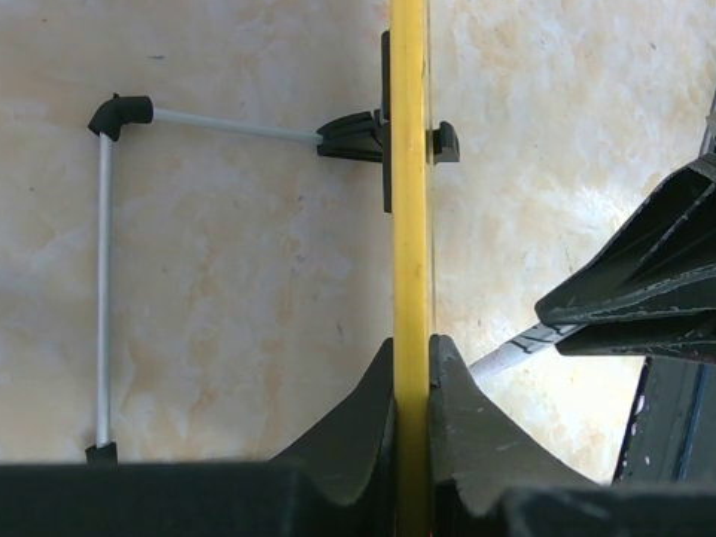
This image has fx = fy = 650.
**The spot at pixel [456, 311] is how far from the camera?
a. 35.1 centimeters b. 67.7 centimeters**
a

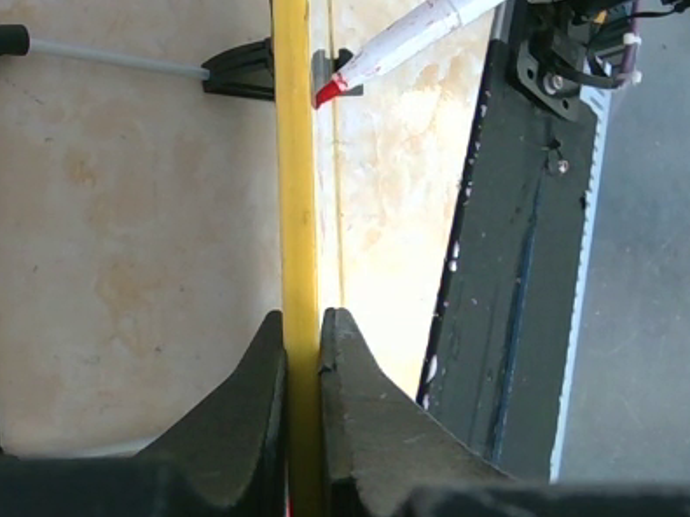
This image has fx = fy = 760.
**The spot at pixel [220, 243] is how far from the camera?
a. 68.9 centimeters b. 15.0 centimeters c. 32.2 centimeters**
c

